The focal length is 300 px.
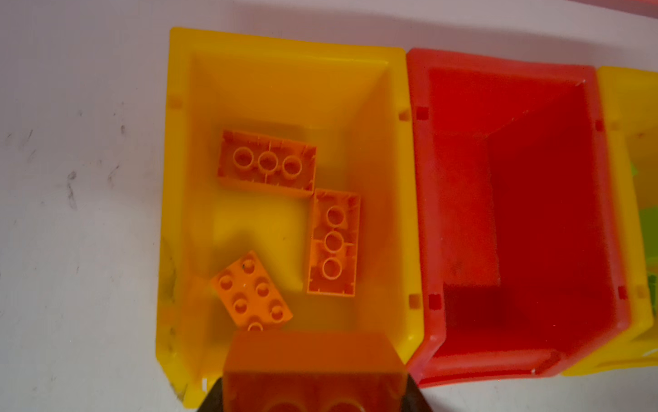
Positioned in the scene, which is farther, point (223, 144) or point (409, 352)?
point (223, 144)

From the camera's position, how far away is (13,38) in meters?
0.194

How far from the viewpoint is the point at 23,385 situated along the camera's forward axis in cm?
16.2

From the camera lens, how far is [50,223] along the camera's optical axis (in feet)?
0.592

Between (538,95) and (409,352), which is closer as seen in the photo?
(409,352)

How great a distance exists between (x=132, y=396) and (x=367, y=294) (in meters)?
0.163

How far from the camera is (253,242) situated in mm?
208

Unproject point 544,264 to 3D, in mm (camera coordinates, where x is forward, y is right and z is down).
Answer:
(220, 144, 38)

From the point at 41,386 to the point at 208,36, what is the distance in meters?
0.216

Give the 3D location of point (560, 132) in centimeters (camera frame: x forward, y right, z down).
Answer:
(21.3, 14.6, -4.3)

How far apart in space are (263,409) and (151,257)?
0.156 m

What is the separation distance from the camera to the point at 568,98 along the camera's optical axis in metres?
0.209

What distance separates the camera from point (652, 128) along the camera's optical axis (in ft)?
0.875

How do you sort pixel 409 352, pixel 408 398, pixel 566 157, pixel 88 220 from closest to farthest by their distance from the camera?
pixel 408 398
pixel 409 352
pixel 88 220
pixel 566 157

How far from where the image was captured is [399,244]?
0.158 metres

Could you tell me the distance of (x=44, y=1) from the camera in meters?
0.203

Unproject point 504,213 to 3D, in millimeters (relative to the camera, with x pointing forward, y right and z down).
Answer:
(252, 134, 7)

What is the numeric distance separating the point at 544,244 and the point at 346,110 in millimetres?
158

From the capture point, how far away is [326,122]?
222 mm

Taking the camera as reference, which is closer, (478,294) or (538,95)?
(538,95)

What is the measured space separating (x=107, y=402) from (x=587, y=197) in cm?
31.6

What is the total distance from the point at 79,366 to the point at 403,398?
204 mm

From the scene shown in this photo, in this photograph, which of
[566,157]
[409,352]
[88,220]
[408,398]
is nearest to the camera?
[408,398]
